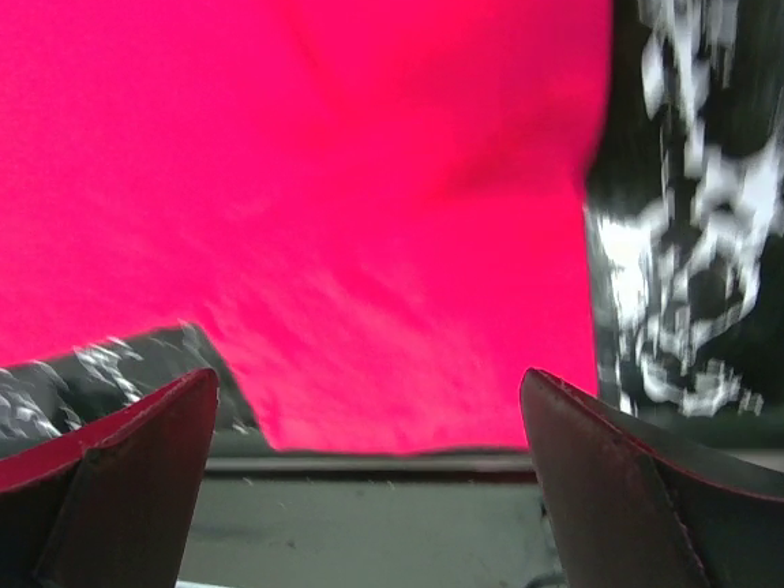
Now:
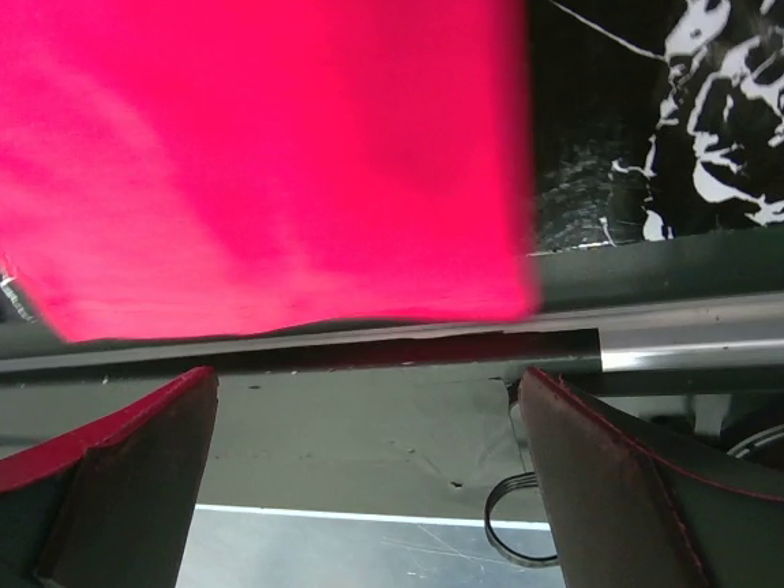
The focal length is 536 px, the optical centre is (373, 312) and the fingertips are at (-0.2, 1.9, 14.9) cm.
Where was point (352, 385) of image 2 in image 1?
[428, 497]
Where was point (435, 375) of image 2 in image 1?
[489, 493]
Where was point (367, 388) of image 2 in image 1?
[439, 500]
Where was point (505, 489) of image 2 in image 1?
[538, 583]
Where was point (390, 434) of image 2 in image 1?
[454, 538]
